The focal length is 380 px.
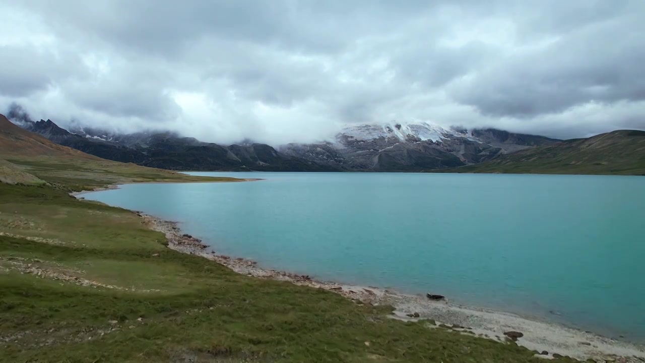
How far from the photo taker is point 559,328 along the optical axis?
69.6 ft

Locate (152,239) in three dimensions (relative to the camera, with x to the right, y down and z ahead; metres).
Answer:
(-17.15, 5.84, 37.94)

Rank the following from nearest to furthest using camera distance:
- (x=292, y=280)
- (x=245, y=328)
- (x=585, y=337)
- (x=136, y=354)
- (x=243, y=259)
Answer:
(x=136, y=354)
(x=245, y=328)
(x=585, y=337)
(x=292, y=280)
(x=243, y=259)

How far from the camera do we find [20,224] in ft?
110

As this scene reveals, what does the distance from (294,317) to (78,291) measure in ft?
36.5

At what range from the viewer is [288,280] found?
28766mm

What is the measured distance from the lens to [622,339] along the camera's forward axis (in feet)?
65.4

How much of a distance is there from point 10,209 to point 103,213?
405 inches

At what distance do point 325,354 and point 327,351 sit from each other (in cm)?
27

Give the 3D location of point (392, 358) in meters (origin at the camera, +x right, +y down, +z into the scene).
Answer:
(2.78, 6.98, 14.81)

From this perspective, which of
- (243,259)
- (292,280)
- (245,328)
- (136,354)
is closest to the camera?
(136,354)

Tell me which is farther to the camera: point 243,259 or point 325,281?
point 243,259

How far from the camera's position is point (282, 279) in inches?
1148

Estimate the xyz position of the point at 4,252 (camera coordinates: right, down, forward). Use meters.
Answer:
(-19.92, 4.44, 23.52)

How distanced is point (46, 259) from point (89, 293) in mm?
7817

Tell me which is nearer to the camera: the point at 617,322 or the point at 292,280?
the point at 617,322

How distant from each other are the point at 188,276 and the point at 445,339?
16.7 m

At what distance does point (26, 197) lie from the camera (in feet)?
167

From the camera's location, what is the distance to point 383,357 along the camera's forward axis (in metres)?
14.9

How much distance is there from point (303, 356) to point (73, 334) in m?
9.02

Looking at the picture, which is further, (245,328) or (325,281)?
(325,281)

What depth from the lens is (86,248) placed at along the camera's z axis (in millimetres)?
29562

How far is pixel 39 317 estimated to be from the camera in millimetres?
15523
